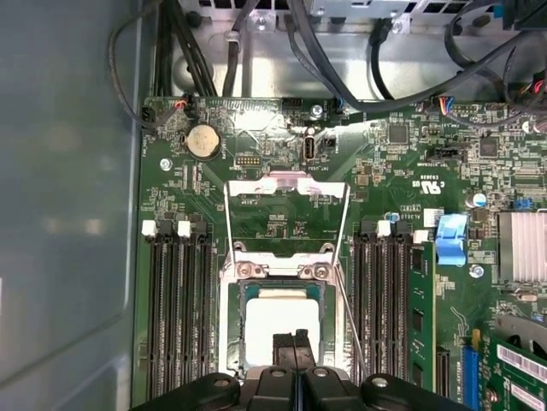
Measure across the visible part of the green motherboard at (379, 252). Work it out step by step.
Physical size ≈ 22.8 cm
Edge pixels: (138, 250), (517, 254)
Size in the image = √((517 - 138)² + (254 - 250)²) = 379 px
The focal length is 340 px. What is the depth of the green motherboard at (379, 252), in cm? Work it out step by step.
Distance from the camera = focal length × physical size / size in the image = 340 × 22.8 / 379 = 20.5 cm
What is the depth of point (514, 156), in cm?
21.4
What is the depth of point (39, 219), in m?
0.13
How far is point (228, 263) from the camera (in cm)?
20.4
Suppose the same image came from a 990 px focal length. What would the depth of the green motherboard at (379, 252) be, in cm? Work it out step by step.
Distance from the camera = focal length × physical size / size in the image = 990 × 22.8 / 379 = 59.6 cm
